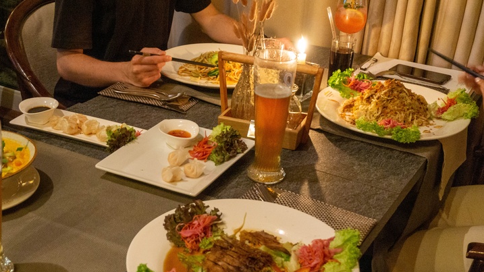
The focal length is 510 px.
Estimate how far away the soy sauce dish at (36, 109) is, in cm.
168.4
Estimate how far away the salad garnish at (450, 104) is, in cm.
173.9
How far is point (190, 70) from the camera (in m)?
2.408
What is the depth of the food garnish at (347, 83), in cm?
191.9
